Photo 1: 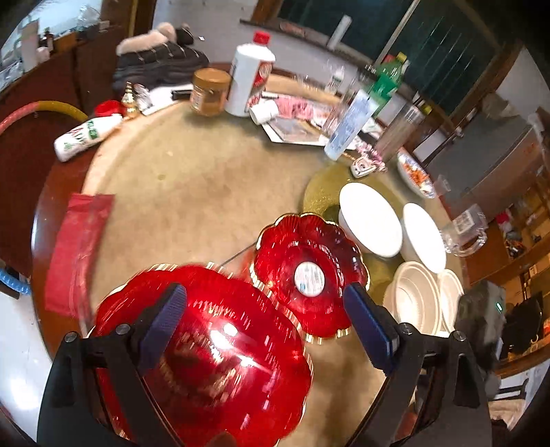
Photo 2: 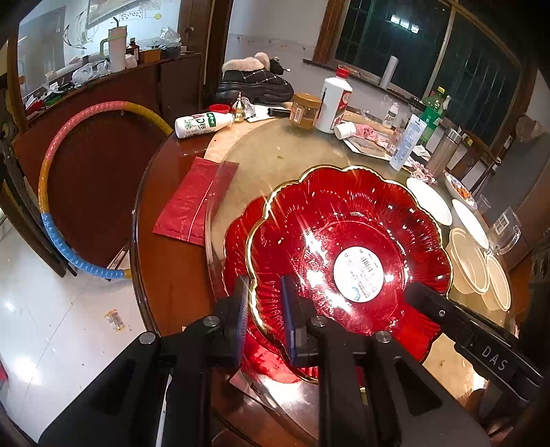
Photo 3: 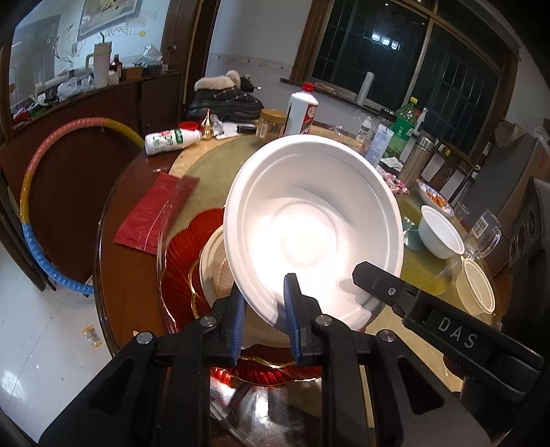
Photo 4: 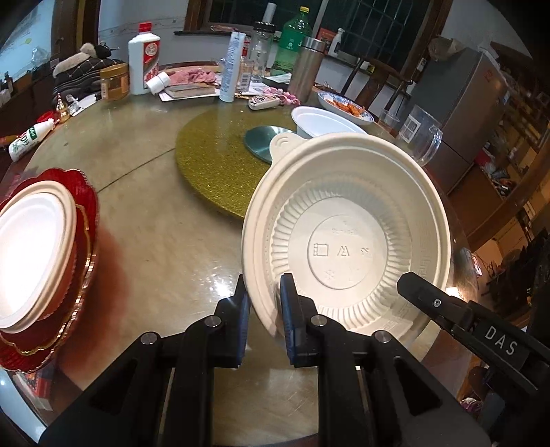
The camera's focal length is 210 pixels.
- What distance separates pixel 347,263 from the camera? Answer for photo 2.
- 149 mm
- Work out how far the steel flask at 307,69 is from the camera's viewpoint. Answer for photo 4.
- 431 mm
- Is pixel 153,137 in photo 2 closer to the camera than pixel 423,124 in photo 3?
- Yes
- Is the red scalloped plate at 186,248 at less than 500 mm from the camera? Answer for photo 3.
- Yes
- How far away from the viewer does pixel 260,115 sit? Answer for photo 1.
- 377 mm
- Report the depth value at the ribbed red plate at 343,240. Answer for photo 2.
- 157 mm
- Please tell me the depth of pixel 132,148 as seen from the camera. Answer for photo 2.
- 931 mm
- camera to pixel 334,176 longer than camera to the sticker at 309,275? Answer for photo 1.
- Yes
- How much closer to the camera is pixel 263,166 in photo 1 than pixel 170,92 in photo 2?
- 669 mm
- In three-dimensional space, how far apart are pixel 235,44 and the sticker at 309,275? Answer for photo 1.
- 1632 mm
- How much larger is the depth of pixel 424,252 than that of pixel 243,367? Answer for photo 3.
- 238 mm
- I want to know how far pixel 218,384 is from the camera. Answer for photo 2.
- 170 mm
